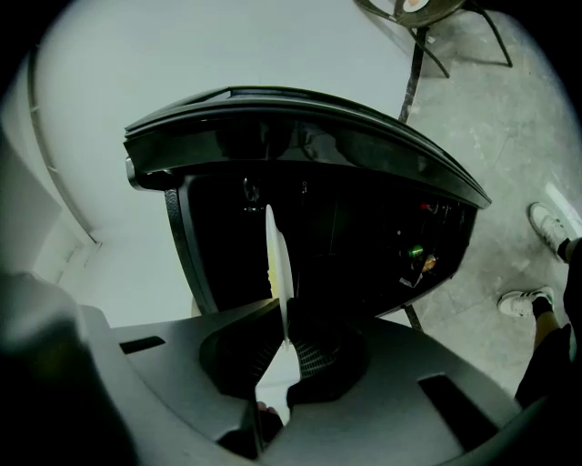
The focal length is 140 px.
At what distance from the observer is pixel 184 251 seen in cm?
15.7

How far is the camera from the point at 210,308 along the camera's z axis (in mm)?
197

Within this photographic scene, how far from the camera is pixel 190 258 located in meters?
0.162

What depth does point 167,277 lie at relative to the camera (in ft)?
2.131

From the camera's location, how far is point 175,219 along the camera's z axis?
5.53 inches

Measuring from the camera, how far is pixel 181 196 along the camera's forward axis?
0.442 feet

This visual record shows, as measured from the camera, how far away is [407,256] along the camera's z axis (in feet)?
1.533
